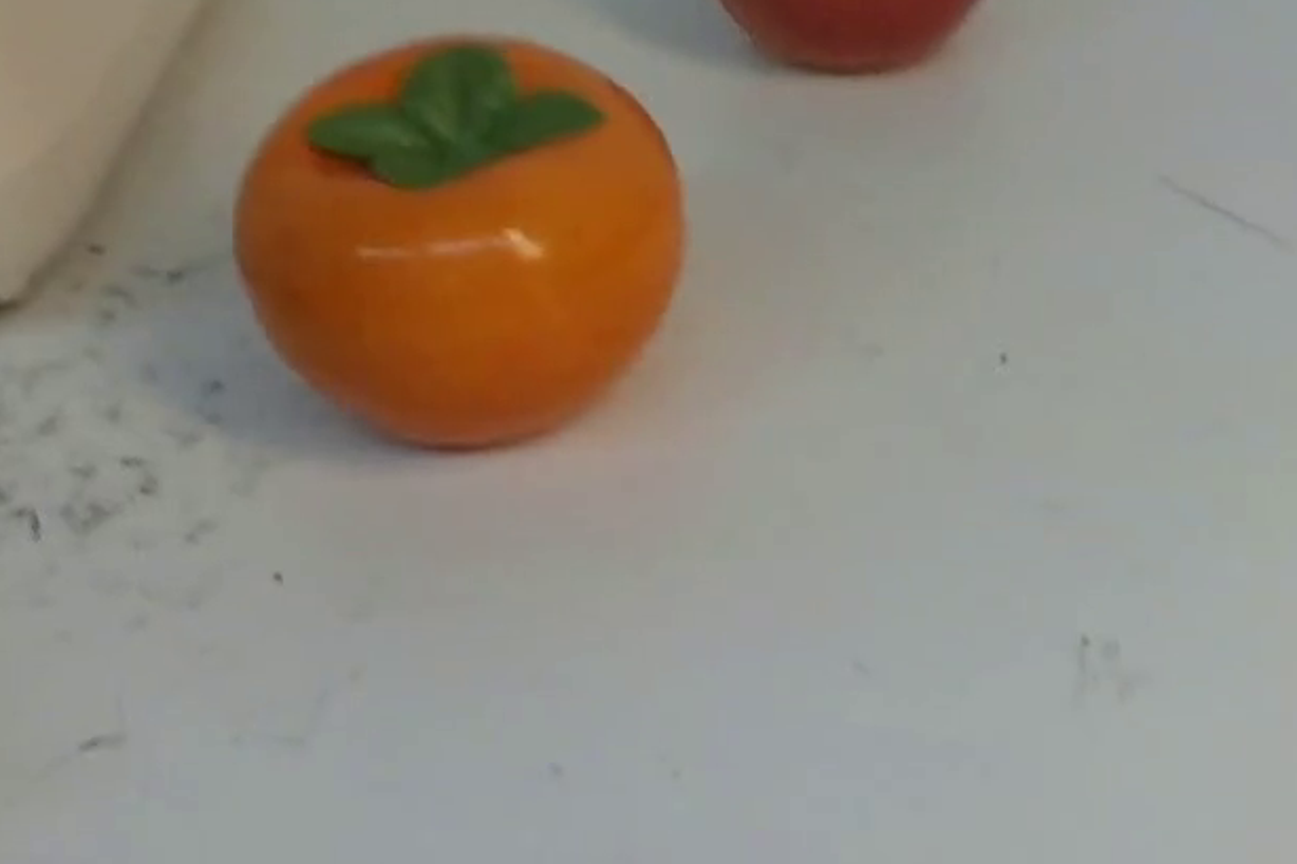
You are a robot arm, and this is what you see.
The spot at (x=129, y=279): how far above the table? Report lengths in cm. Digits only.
0.0

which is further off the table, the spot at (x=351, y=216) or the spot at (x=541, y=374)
spot at (x=351, y=216)

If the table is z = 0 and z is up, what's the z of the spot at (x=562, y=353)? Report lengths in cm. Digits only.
2.6

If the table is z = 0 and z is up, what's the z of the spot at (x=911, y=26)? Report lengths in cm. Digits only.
1.7

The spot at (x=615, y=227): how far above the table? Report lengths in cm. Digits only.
4.4

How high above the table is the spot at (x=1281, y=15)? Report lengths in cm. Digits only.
0.0

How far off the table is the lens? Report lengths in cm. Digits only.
22.1

